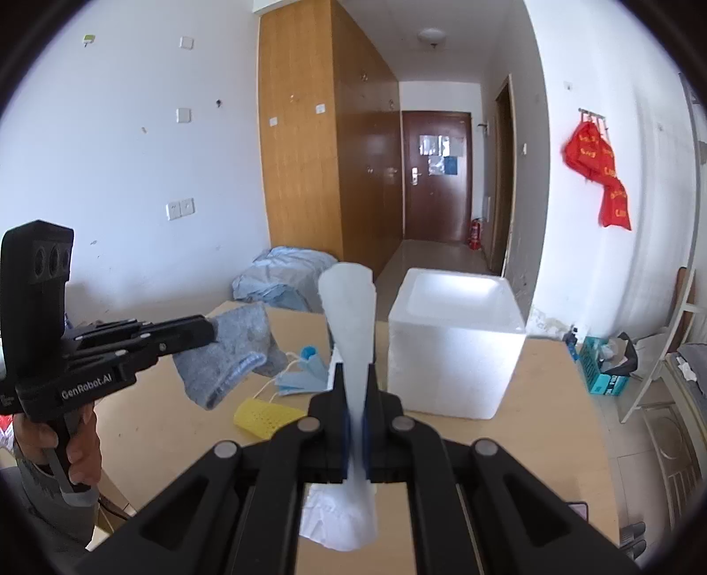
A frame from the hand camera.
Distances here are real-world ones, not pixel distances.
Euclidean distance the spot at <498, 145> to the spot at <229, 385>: 3.04 m
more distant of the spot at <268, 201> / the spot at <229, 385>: the spot at <268, 201>
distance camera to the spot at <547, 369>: 0.41 m
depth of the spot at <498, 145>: 2.16 m
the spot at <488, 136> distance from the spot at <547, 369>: 3.35 m
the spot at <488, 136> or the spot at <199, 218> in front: the spot at <199, 218>
